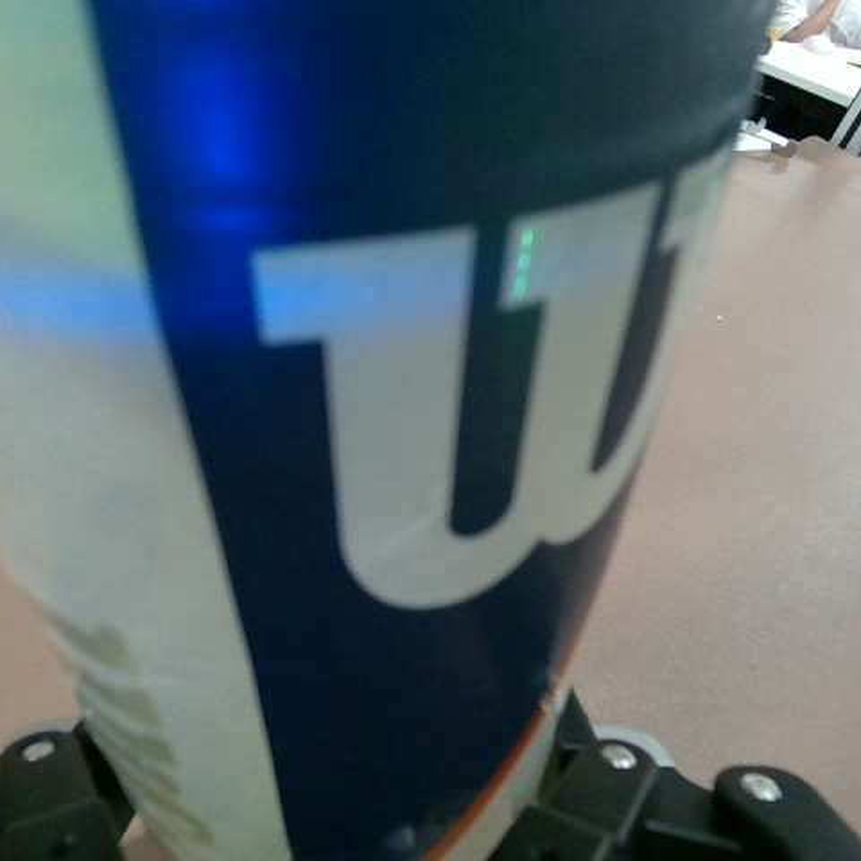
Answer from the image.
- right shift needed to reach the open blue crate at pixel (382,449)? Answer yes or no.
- Not in this picture.
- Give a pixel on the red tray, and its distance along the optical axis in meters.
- Not in view.
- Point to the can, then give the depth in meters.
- (406,359), 0.063 m
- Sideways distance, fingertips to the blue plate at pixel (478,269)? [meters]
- No blue plate in view.
